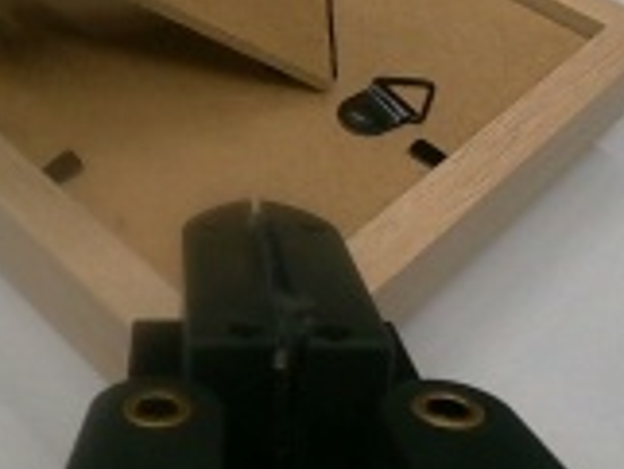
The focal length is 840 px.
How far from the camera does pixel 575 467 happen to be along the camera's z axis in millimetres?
143

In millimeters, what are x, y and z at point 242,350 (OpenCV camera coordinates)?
(-7, 11, 77)

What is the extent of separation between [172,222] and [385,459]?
0.210 feet

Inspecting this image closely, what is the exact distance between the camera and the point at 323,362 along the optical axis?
76 millimetres

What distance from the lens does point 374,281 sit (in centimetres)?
10.6

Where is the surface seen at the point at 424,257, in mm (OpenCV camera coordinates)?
(15, 3, 121)

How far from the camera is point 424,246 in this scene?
11.3 cm

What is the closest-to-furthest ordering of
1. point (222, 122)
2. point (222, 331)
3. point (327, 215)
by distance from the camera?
point (222, 331), point (327, 215), point (222, 122)

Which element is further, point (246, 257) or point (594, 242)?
point (594, 242)

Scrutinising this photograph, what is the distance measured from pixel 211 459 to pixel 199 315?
0.018m

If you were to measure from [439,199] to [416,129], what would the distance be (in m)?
0.028

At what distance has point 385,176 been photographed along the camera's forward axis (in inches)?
5.48

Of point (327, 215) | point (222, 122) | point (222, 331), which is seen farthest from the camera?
point (222, 122)

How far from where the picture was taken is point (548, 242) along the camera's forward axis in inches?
6.83

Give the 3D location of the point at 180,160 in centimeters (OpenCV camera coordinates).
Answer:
(-2.2, -1.2, 13.8)

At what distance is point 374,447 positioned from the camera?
75 millimetres

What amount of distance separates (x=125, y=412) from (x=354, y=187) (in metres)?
0.071

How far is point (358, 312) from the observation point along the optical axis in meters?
0.082

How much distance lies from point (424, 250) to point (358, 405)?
0.041m

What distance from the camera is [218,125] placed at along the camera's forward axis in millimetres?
144

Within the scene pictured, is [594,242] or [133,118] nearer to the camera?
[133,118]

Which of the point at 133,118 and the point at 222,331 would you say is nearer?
the point at 222,331
